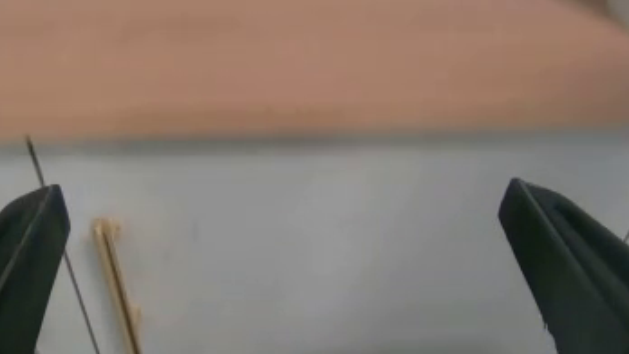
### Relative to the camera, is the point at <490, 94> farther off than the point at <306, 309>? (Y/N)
N

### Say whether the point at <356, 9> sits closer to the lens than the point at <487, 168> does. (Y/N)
N

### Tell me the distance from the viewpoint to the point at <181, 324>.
Approximately 46.5 cm

